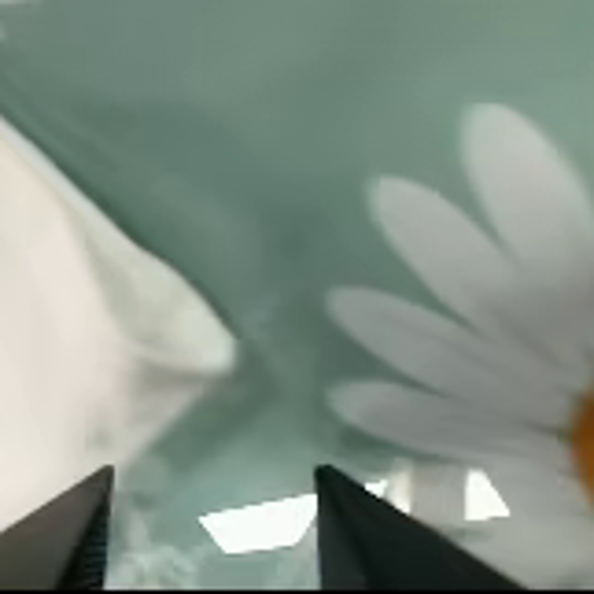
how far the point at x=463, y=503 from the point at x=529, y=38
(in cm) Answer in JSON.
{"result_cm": 9.5}
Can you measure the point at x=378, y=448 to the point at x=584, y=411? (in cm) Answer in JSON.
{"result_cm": 4.4}
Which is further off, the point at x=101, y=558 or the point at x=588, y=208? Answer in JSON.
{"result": "point at x=101, y=558"}
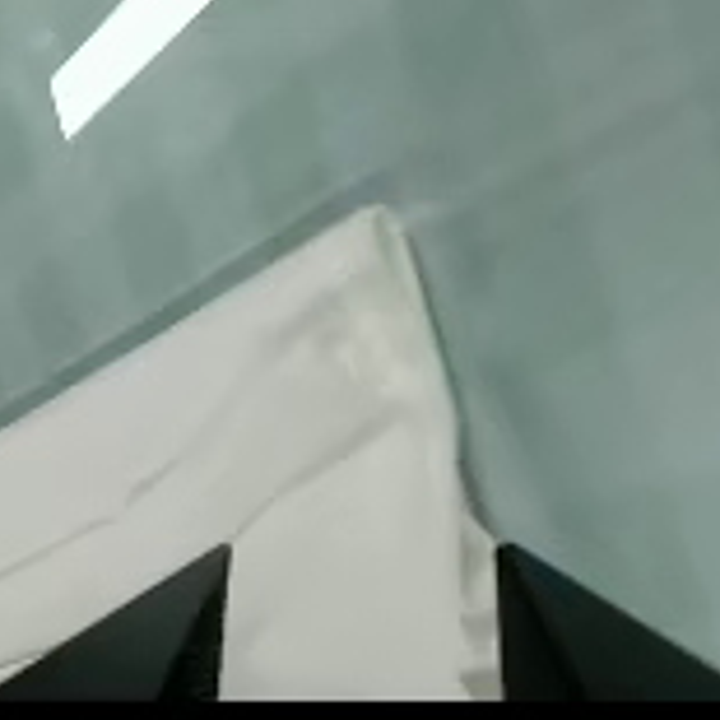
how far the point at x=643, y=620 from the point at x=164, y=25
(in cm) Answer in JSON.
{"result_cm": 26.1}
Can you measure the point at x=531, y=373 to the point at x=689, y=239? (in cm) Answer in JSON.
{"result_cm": 6.1}
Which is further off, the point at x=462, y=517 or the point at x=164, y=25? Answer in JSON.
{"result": "point at x=164, y=25"}
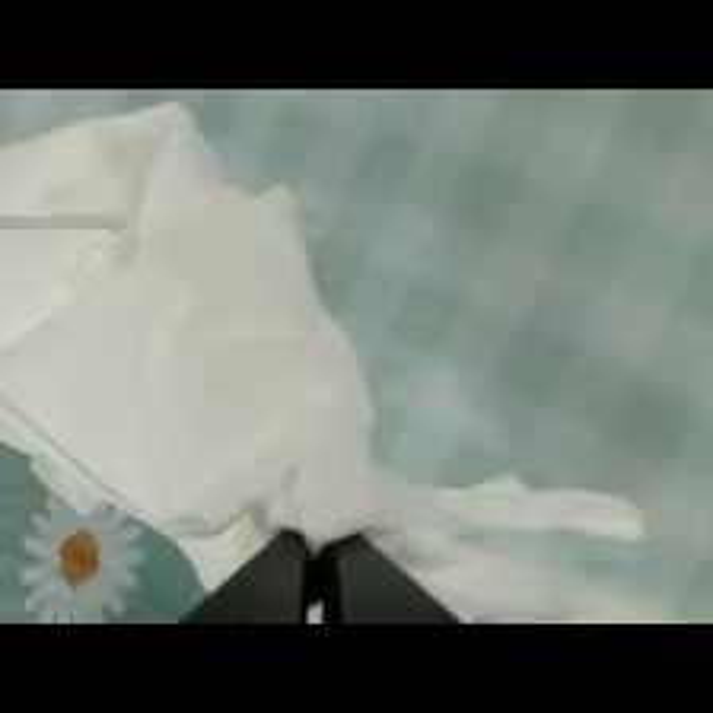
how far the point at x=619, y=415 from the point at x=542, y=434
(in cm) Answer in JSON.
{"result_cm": 4.4}
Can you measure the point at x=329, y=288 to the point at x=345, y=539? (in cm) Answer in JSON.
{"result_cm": 34.2}
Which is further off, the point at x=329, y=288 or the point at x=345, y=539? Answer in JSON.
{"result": "point at x=329, y=288"}
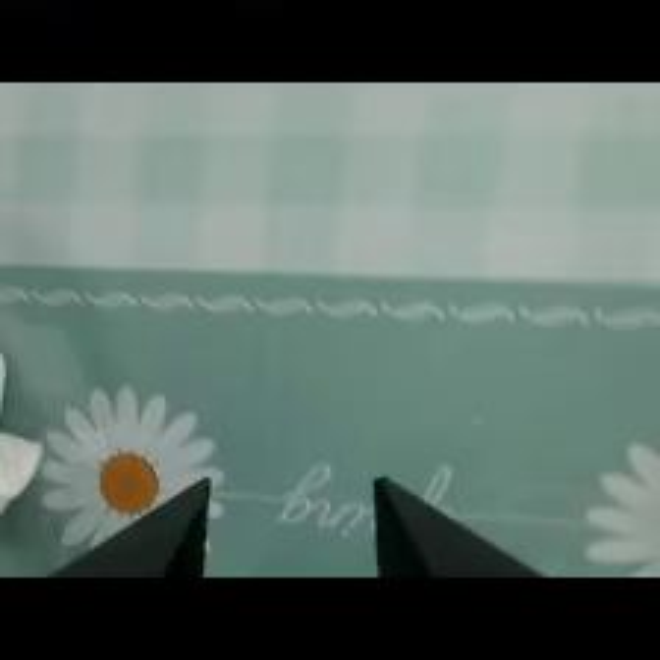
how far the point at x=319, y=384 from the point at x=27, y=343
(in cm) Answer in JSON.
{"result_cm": 18.8}
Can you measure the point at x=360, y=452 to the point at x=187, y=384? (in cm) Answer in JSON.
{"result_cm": 11.1}
